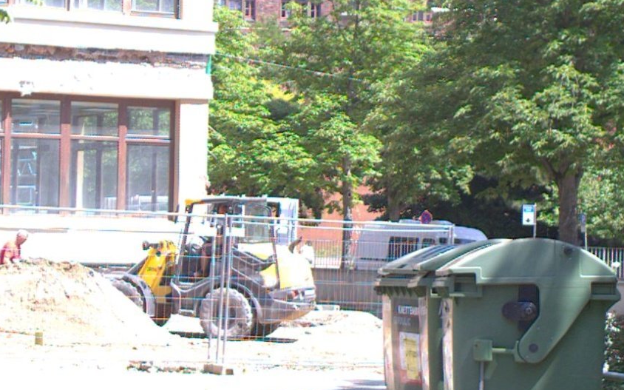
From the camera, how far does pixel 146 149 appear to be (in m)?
53.1

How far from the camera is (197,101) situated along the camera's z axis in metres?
53.7

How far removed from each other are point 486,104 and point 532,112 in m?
1.12

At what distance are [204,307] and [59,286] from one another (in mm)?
3392

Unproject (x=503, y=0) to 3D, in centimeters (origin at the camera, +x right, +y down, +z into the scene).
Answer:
(466, -472, 6233)

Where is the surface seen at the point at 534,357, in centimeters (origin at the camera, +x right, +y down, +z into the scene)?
(135, 98, 1544)

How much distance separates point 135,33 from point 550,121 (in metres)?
13.0

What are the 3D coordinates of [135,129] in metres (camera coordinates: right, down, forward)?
(-3.70, -1.37, 53.15)

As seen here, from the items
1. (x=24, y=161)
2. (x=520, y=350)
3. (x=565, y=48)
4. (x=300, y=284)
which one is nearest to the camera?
(x=520, y=350)

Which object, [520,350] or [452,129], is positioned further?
[452,129]

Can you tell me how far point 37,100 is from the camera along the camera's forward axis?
170 ft

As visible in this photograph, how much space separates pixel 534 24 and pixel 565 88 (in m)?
2.44

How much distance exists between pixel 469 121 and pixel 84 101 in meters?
13.5

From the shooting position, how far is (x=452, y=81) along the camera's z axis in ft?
218

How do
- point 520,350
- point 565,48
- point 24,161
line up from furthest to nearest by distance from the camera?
1. point 565,48
2. point 24,161
3. point 520,350

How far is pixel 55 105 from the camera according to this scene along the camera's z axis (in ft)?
184

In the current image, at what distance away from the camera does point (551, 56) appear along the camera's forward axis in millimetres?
66840

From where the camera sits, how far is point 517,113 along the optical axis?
61466 mm

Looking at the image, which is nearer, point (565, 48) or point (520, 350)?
point (520, 350)

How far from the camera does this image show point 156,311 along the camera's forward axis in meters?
41.5

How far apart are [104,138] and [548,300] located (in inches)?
1489

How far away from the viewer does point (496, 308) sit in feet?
50.8
